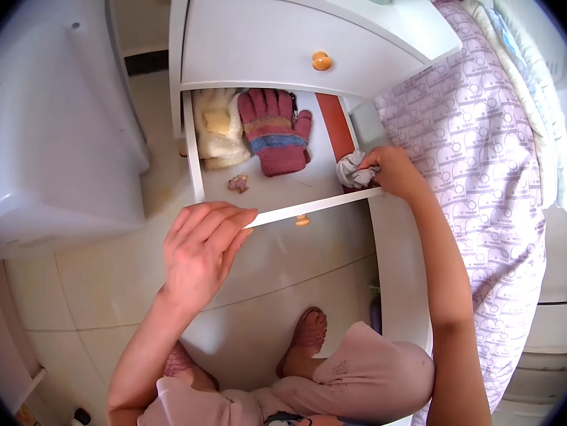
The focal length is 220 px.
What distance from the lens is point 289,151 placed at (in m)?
0.339

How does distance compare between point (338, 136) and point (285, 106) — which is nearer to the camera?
point (285, 106)

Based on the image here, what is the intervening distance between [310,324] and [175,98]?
54.7cm

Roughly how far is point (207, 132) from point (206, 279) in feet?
0.705

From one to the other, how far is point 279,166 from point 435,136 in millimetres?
247

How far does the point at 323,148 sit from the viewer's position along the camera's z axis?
0.413m

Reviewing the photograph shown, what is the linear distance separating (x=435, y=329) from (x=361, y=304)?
0.401 meters

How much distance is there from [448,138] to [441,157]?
0.105ft

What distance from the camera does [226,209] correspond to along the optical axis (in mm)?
212

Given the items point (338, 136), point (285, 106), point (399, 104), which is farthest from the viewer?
point (338, 136)

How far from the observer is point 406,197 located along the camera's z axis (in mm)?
269

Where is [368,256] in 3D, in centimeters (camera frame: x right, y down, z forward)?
(26.5, 13.4, 63.3)

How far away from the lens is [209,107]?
30.1cm

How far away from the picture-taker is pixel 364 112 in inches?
16.21

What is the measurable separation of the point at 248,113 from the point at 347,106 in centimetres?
18.9

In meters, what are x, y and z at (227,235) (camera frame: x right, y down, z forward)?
(-0.051, 0.020, 0.192)

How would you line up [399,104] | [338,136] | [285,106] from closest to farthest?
[399,104], [285,106], [338,136]

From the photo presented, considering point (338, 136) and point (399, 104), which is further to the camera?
point (338, 136)

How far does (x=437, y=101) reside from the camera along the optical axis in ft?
0.767

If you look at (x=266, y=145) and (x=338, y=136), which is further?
(x=338, y=136)

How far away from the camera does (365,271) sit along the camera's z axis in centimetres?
62.6

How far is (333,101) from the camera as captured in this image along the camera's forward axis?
38.4 cm

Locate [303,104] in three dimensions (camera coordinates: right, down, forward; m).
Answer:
(0.041, -0.225, 0.411)
